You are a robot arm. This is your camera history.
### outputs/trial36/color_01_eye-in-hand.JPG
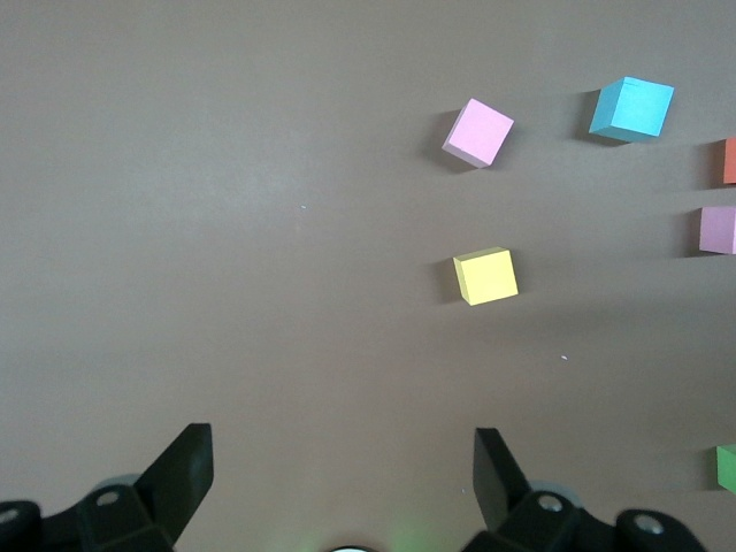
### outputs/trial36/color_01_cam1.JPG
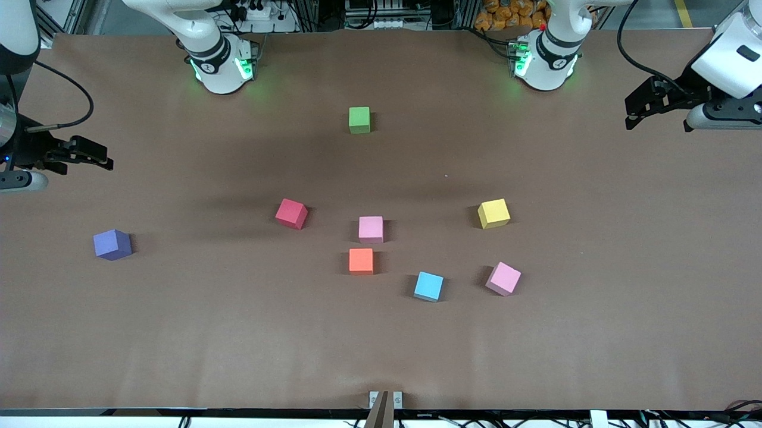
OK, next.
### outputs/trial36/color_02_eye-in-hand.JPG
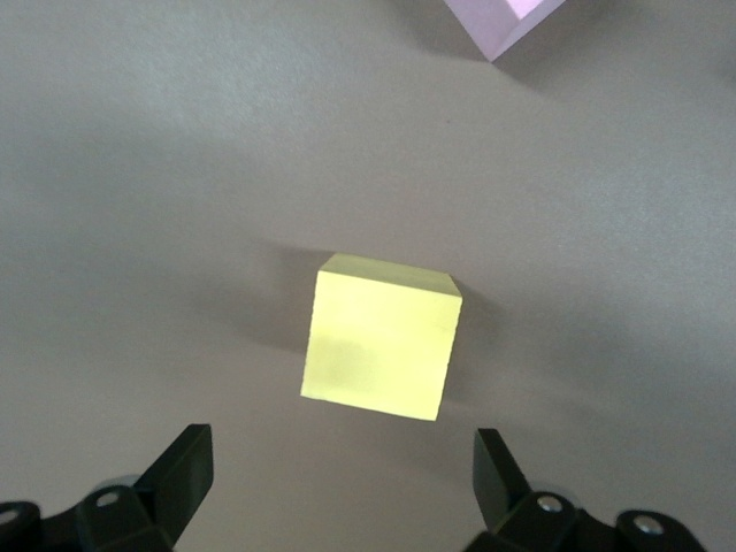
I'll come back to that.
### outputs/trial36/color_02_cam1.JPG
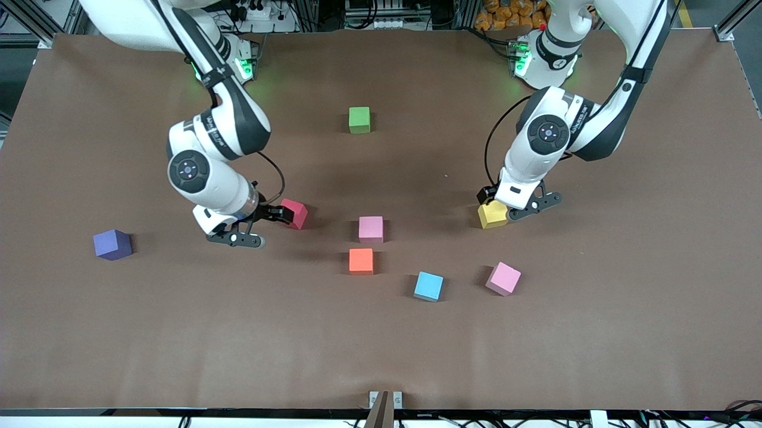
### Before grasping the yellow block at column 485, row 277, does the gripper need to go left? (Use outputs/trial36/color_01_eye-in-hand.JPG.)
no

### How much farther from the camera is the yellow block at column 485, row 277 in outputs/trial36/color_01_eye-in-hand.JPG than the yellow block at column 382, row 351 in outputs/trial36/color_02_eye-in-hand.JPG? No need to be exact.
0.38 m

